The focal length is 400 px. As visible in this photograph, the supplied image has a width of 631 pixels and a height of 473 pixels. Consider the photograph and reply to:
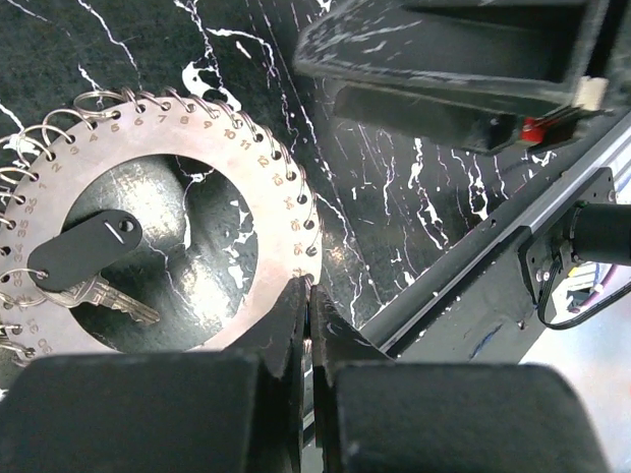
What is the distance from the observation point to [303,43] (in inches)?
4.96

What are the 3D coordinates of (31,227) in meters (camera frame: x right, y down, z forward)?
(-0.126, -0.004, 0.174)

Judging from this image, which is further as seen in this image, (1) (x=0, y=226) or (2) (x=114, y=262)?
(2) (x=114, y=262)

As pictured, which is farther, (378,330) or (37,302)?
(378,330)

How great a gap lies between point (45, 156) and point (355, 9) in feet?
0.484

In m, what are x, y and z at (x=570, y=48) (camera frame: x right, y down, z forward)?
(0.064, -0.047, 0.099)

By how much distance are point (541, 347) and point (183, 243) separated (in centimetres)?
40.5

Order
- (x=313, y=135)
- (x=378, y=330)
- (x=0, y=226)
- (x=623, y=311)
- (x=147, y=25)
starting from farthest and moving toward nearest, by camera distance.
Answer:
(x=623, y=311) → (x=378, y=330) → (x=313, y=135) → (x=147, y=25) → (x=0, y=226)

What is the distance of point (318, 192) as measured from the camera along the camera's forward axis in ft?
0.849

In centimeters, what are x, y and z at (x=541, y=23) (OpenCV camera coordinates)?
(6.1, -5.7, 10.6)

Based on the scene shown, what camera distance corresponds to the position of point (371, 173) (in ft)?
0.926

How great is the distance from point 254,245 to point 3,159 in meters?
0.126

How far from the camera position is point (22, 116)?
173 millimetres

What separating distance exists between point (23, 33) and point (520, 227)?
41.5 cm

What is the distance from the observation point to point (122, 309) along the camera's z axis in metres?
0.200

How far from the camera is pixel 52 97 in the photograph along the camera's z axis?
0.583 ft

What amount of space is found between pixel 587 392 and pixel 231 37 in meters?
0.580

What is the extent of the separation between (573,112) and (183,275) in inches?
7.42

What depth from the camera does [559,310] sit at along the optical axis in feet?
1.451

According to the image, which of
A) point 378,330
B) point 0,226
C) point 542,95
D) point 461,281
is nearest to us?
point 542,95

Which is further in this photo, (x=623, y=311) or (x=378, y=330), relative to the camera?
(x=623, y=311)

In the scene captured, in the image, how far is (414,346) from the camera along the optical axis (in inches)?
12.59

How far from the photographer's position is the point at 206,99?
0.705ft
